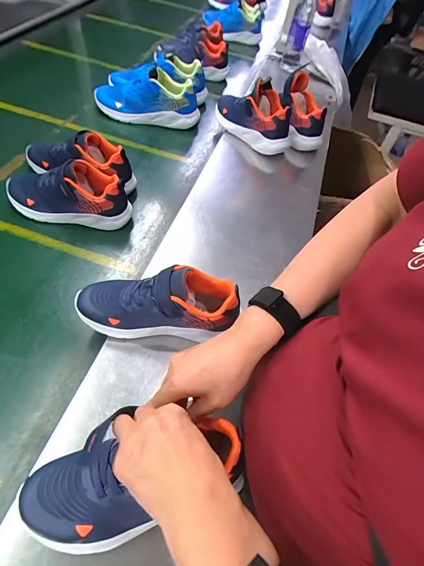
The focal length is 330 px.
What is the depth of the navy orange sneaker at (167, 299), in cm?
46.0
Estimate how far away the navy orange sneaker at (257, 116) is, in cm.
81.2
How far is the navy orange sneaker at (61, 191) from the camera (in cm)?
62.7
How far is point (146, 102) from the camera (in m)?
0.813
